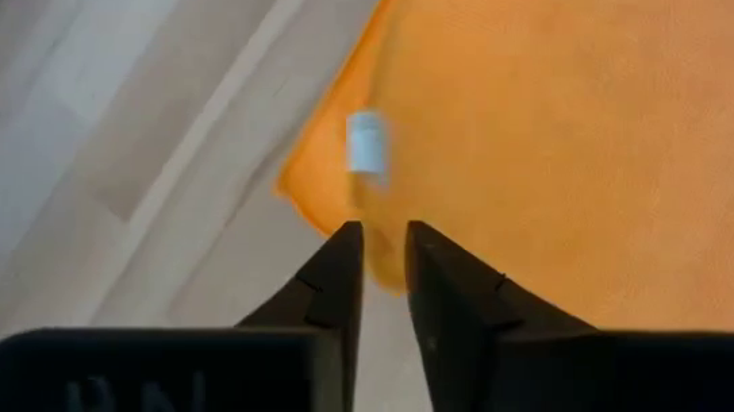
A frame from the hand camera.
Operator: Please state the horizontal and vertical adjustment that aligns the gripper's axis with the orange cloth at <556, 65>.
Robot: Right 0.086 metres / up 0.034 metres.
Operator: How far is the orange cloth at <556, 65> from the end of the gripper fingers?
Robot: About 0.138 metres.
